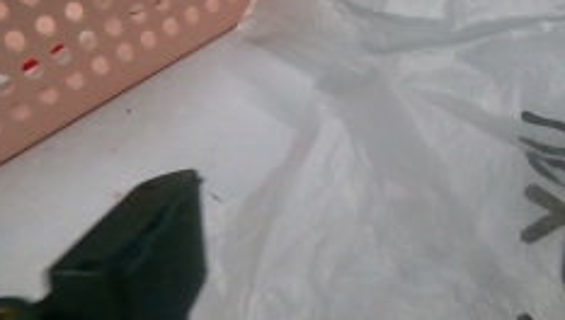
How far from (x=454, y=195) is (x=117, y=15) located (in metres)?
0.189

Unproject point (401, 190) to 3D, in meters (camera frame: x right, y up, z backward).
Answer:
(0.050, -0.013, -0.217)

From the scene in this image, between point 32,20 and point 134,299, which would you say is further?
point 32,20

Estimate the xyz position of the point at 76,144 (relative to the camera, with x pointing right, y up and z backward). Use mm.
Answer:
(-102, 7, -279)

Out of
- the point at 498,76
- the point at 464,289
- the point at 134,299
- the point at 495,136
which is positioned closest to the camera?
the point at 134,299

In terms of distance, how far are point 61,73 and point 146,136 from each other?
0.165 ft

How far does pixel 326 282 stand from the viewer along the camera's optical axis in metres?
0.192

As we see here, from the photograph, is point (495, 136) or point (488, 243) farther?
point (495, 136)

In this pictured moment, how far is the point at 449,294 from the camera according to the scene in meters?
0.178

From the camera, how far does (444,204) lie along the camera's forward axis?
207mm

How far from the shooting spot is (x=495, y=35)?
0.288 meters

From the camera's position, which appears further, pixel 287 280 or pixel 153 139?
pixel 153 139

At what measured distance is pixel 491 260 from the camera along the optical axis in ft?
0.602

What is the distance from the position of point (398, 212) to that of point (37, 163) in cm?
17.9

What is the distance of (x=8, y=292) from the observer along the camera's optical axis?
0.716 ft

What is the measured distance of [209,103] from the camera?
0.939 ft

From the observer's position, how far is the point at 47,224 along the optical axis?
0.242 m

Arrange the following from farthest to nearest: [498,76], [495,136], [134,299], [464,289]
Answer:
1. [498,76]
2. [495,136]
3. [464,289]
4. [134,299]

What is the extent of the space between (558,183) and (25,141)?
0.250m

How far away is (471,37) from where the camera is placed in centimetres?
28.9

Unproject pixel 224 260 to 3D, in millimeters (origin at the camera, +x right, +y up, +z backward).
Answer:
(-22, -40, -209)

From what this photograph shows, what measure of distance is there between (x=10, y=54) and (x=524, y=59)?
0.248m

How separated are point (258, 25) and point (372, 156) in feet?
0.461
